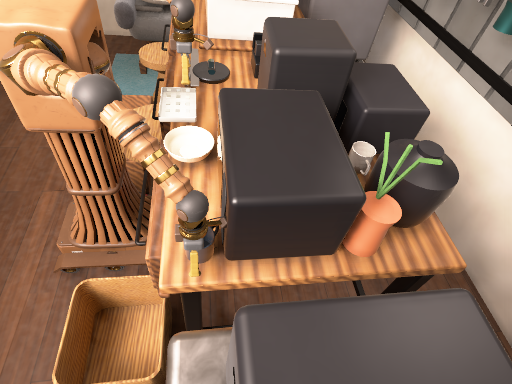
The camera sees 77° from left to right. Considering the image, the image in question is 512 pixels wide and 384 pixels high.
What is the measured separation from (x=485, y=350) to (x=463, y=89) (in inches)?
80.31

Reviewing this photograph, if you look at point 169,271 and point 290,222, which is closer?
point 290,222

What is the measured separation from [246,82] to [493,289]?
1.80m

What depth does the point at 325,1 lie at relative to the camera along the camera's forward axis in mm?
2087

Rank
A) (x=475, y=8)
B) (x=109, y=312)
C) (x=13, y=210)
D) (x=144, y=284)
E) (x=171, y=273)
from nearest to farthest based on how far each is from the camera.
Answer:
(x=171, y=273), (x=144, y=284), (x=109, y=312), (x=475, y=8), (x=13, y=210)

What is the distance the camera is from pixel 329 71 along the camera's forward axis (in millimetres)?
1125

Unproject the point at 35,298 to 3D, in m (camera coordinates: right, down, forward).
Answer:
(-1.110, 0.536, 1.610)

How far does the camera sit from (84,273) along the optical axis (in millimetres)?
1722

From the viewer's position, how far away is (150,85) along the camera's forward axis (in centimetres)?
290.3

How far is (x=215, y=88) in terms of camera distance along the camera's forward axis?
1.50 metres

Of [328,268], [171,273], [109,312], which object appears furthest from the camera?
[109,312]

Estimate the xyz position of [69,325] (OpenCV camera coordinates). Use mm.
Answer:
(-741, 530, 1270)

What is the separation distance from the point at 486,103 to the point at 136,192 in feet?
6.66

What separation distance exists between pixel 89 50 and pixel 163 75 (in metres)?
1.63

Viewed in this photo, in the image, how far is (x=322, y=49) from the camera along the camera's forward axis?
1076mm

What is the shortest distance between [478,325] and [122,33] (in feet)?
13.16

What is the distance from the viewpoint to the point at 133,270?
1765 millimetres

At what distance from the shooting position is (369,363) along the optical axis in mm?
409

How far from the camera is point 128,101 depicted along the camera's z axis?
7.673 feet

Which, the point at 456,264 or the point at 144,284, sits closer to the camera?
the point at 456,264

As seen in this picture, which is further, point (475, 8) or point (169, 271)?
point (475, 8)

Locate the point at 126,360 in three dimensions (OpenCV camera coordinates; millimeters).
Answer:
(-595, 774, 1468)

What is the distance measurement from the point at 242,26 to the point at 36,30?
1.14 m
